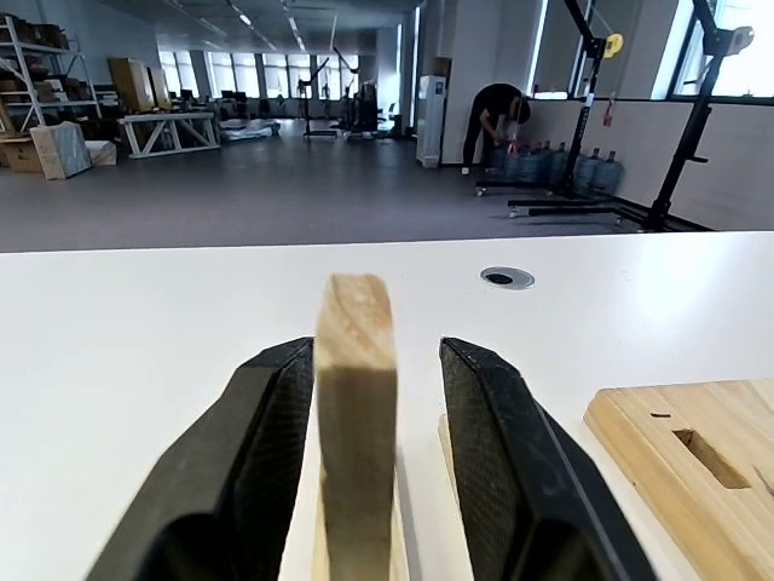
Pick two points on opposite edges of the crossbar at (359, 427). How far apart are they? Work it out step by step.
Physical size ≈ 1.5 cm
Edges: (319, 429), (395, 426)
Apparent size = √((395 - 319)² + (429 - 426)²) = 76 px
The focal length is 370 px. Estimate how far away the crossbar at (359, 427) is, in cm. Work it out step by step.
Distance from the camera = focal length · physical size / apparent size = 370 · 1.5 / 76 = 7.3 cm
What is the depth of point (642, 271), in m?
0.426
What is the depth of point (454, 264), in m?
0.436
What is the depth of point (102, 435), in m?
0.215
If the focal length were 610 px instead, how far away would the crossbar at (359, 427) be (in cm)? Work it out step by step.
Distance from the camera = focal length · physical size / apparent size = 610 · 1.5 / 76 = 12.0 cm
